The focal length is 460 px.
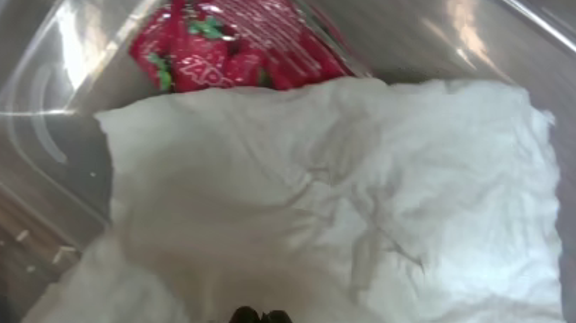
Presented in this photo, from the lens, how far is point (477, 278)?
0.147m

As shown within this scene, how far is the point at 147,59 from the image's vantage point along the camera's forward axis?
176mm

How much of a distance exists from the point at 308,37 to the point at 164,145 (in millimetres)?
69

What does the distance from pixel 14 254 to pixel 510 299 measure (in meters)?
0.195

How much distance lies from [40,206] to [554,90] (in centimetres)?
21.3

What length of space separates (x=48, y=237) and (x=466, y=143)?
0.170 metres

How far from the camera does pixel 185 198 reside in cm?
15.8

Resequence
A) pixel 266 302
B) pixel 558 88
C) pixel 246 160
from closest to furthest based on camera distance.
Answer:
pixel 266 302, pixel 246 160, pixel 558 88

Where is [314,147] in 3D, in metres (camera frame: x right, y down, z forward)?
(0.009, -0.005, 0.160)

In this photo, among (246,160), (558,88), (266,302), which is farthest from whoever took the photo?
(558,88)

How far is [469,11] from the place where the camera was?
18.0 centimetres

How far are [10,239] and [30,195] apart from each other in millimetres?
22

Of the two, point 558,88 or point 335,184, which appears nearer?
point 335,184

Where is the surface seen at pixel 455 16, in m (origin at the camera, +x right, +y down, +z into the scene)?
(0.064, -0.056, 0.180)

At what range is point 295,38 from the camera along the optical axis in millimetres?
178

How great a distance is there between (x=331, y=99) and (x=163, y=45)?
0.069m

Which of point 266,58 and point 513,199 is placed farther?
point 266,58

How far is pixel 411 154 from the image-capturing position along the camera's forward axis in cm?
15.2

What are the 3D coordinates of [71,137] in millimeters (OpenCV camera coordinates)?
(-90, -10, 185)

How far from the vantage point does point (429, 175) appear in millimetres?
150

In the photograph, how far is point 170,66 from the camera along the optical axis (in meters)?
0.175

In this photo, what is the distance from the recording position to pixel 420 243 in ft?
0.478

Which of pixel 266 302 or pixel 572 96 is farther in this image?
pixel 572 96
